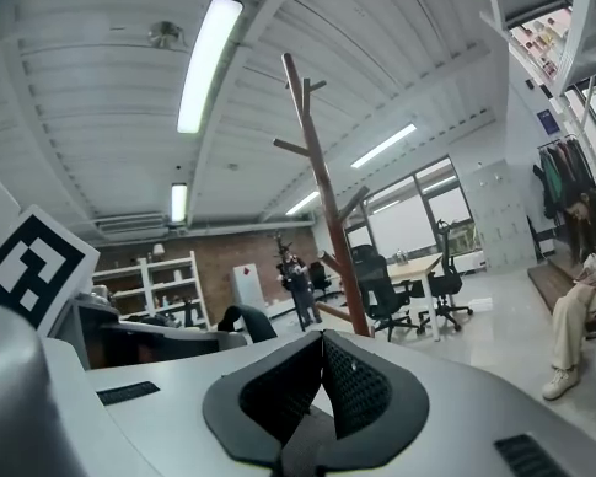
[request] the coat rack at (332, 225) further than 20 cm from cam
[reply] Yes.
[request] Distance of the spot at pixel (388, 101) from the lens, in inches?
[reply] 79.2 in.
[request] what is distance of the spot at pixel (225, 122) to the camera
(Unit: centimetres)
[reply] 194.3 cm.
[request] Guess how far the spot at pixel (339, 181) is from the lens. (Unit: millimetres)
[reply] 4360 mm.
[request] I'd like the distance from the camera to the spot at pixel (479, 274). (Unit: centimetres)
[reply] 238.4 cm.
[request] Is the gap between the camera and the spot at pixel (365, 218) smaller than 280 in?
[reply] Yes.
